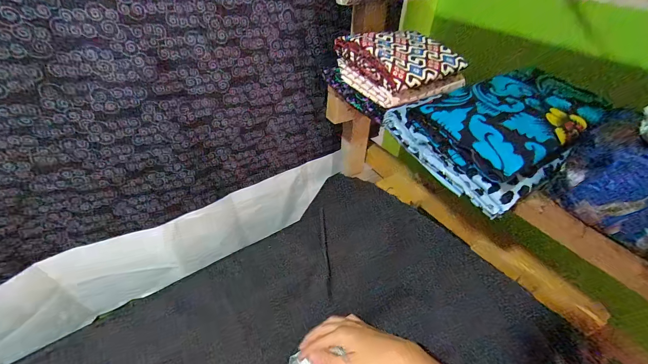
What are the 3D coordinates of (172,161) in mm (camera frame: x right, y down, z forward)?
(-285, -38, 542)

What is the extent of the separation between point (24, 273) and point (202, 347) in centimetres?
38.4

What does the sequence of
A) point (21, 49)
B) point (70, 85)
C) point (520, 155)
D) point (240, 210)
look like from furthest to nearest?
point (240, 210), point (70, 85), point (21, 49), point (520, 155)

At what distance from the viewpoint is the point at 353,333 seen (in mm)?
382

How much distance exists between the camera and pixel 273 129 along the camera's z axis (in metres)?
0.649

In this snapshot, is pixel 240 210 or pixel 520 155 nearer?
pixel 520 155

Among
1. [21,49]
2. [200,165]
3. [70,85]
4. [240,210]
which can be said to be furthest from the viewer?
[240,210]

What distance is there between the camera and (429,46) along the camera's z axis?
1.637 feet

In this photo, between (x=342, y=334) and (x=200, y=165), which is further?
(x=200, y=165)

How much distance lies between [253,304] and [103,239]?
343mm

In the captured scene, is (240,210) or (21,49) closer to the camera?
(21,49)

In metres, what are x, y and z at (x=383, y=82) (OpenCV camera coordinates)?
(0.091, -0.152, 0.437)

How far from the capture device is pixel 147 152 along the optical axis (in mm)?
507

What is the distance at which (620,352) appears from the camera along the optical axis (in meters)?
0.453

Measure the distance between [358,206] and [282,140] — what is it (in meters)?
0.237

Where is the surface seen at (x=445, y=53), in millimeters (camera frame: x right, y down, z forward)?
(207, -220, 491)

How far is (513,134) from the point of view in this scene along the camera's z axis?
1.128 ft

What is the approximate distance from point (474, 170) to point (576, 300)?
0.339 metres

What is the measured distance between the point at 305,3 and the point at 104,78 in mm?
353

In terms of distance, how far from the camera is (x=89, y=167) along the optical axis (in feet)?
1.566

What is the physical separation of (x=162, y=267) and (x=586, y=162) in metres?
0.787

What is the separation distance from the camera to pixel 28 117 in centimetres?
39.9

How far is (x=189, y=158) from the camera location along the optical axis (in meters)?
0.558
